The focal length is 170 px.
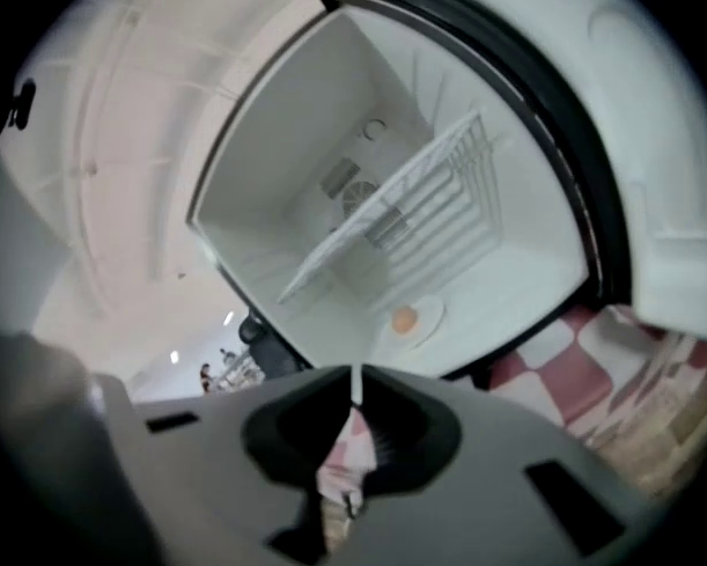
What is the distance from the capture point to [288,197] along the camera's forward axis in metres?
0.342

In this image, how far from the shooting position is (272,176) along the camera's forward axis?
26.1 cm

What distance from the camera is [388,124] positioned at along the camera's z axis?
25.7 centimetres

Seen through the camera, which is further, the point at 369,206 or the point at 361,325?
the point at 361,325

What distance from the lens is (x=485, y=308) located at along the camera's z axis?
207mm

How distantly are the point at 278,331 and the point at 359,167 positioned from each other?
333 mm

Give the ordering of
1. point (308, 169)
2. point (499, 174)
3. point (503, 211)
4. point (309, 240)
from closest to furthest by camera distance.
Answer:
point (499, 174) → point (503, 211) → point (308, 169) → point (309, 240)

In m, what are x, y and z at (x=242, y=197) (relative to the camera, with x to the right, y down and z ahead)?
(-0.190, -0.146, 0.249)

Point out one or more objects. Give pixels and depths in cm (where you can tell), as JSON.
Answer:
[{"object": "plate", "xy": [433, 314], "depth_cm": 28.4}, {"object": "wire shelf", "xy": [426, 199]}, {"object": "egg", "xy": [404, 321], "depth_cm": 30.9}]

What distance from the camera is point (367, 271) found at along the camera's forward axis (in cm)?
38.4

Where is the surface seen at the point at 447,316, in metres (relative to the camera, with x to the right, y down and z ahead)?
(0.151, 0.054, 0.258)

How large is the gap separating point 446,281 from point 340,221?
256mm

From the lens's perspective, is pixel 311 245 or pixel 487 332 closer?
pixel 487 332

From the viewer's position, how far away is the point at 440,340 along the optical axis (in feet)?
0.759

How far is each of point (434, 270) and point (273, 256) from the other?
31.9cm

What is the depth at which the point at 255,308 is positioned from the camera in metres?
0.236

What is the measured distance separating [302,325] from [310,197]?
0.889 feet

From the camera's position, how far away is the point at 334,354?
27.6 cm
